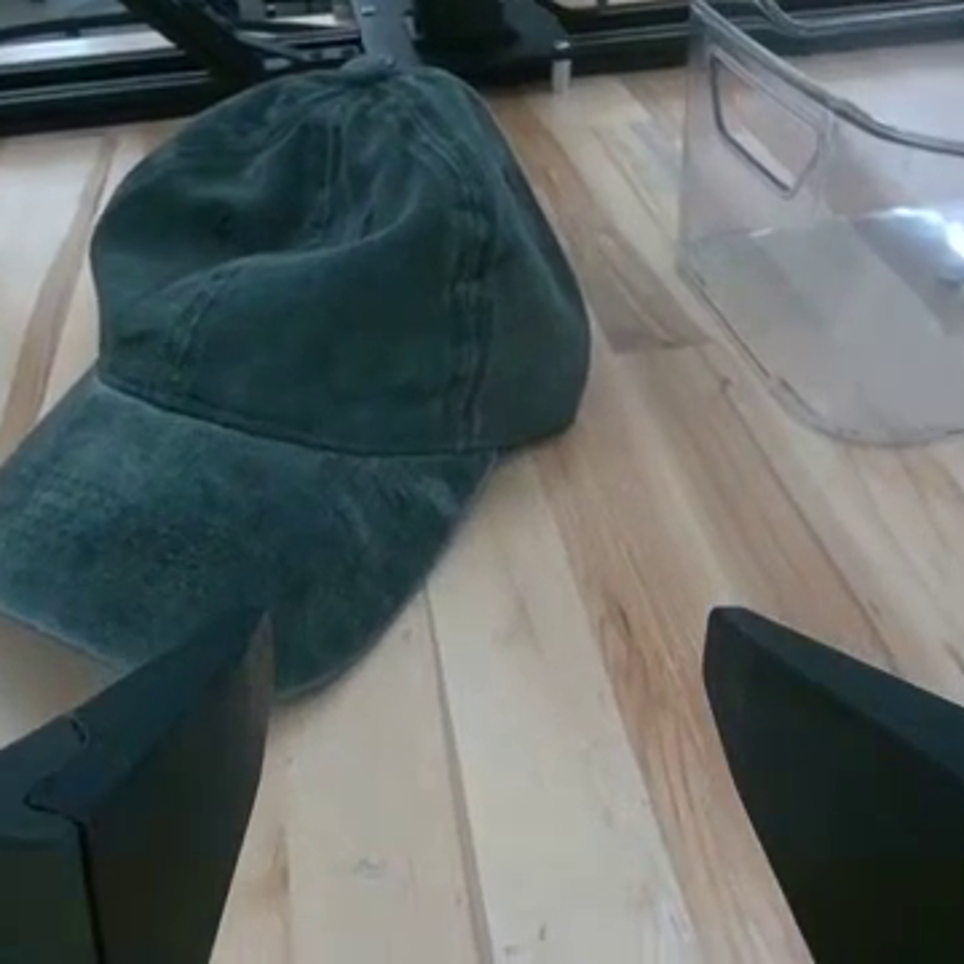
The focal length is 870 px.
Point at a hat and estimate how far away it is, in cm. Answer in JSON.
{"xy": [341, 298], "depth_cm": 25.0}
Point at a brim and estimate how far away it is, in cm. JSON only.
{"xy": [156, 520], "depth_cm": 23.0}
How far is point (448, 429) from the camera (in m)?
0.27
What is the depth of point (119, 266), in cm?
29.3
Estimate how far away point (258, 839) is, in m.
0.21
